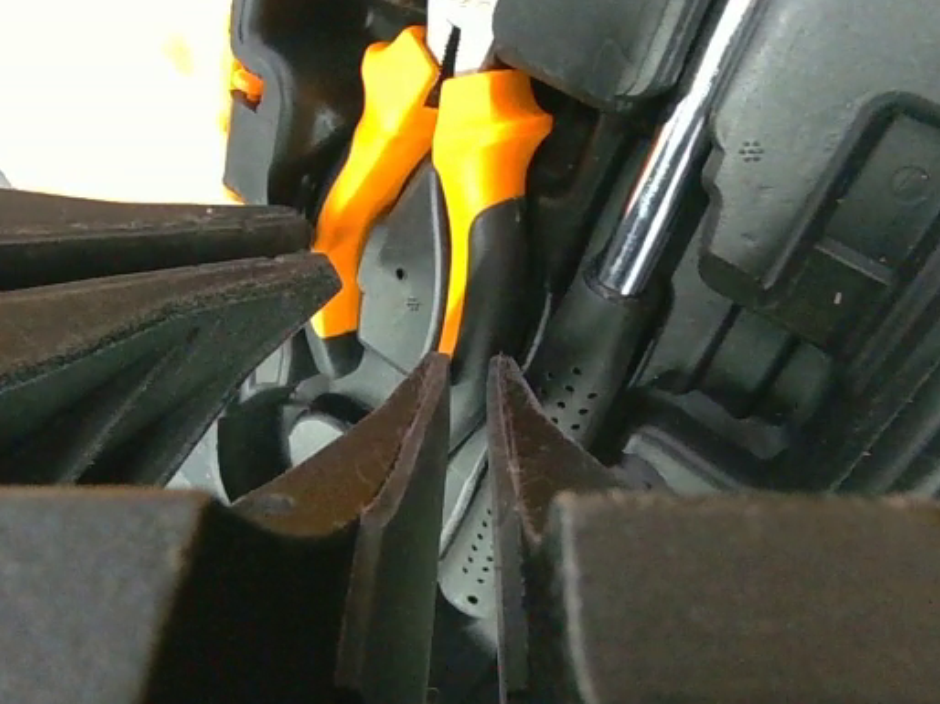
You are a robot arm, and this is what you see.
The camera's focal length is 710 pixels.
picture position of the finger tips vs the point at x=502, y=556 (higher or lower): higher
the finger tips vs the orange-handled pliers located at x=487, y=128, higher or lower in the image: lower
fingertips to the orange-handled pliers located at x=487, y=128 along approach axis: 0.02m
